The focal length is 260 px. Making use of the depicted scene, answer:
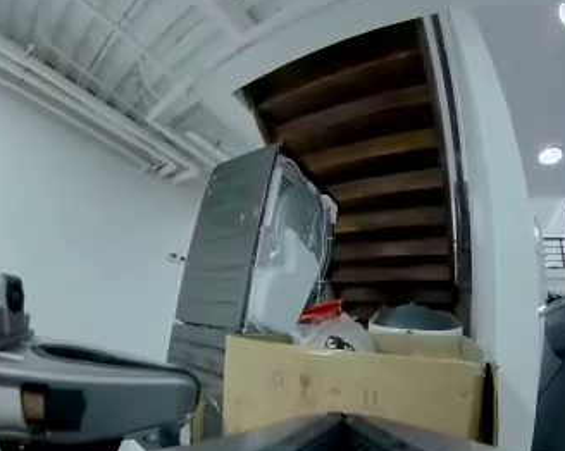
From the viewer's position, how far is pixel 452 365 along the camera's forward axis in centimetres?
26.5

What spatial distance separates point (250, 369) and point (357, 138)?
165.3cm

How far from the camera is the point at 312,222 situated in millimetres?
1288

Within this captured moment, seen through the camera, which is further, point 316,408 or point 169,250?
point 169,250

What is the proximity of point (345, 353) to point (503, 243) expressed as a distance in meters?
0.439

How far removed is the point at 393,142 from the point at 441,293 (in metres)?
1.335

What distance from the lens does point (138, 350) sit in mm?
2231

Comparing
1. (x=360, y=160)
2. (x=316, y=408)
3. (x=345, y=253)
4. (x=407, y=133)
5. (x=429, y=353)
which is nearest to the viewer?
(x=316, y=408)

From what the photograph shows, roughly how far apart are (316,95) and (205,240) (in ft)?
3.820

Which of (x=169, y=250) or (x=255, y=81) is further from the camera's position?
(x=169, y=250)

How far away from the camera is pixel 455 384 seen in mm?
253

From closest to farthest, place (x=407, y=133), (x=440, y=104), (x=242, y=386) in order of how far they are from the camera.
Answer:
1. (x=242, y=386)
2. (x=440, y=104)
3. (x=407, y=133)

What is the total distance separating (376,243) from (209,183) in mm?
1377

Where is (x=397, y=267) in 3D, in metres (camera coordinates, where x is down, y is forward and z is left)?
(0.340, 2.058, -0.977)

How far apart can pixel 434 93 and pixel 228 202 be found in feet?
4.085

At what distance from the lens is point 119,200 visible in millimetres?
2379

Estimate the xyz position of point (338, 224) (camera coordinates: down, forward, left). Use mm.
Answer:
(-15, 2104, -451)

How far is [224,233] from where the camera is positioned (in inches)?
45.30

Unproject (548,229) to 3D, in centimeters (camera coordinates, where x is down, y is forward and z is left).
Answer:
(-26.4, 390.9, -572.7)

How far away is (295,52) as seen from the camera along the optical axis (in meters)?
1.403

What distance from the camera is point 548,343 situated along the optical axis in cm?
42.6

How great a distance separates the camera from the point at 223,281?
103.4 centimetres

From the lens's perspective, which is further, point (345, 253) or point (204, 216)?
point (345, 253)
